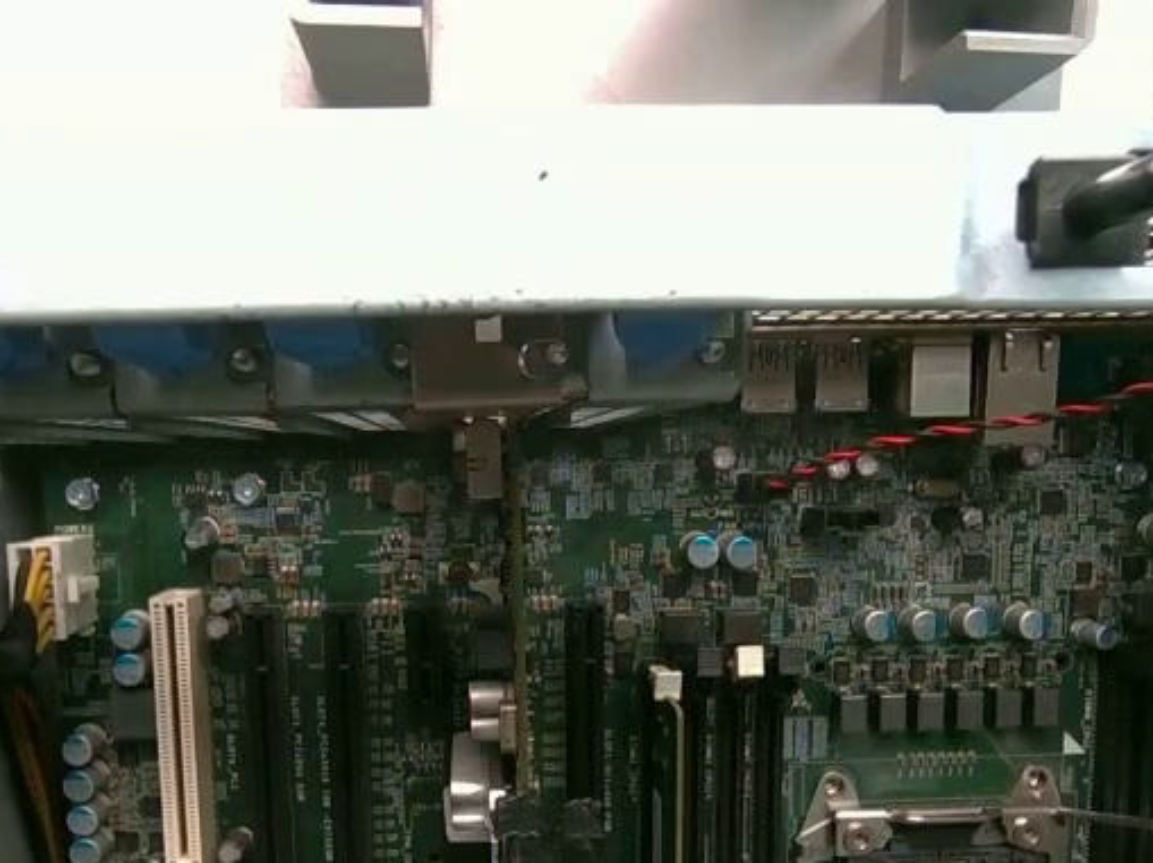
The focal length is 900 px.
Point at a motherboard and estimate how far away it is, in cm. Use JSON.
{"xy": [716, 658], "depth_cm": 21.6}
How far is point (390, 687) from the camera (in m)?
0.232
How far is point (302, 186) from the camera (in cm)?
7.5
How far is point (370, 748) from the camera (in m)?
0.233
